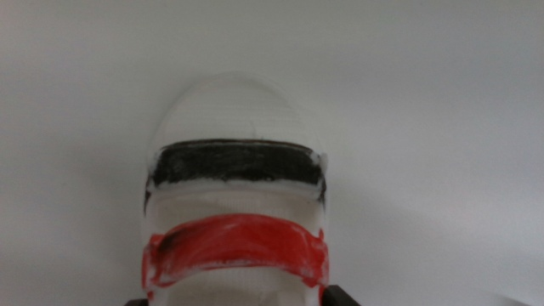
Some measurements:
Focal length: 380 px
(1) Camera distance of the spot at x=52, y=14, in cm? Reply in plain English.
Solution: The camera sees the spot at x=52, y=14 at a depth of 13.9 centimeters.
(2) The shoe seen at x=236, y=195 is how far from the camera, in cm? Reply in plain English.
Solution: From the viewpoint of this photo, the shoe seen at x=236, y=195 is 11.2 centimeters away.
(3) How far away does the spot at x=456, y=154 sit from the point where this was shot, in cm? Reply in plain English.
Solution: The camera sees the spot at x=456, y=154 at a depth of 14.7 centimeters.
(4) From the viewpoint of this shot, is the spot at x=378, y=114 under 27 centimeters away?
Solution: Yes
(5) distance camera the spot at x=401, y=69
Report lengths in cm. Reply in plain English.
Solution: The depth of the spot at x=401, y=69 is 14.4 centimeters.
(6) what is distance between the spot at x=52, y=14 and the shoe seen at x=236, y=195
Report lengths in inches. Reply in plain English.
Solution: The shoe seen at x=236, y=195 lies at a distance from the spot at x=52, y=14 of about 3.8 inches.
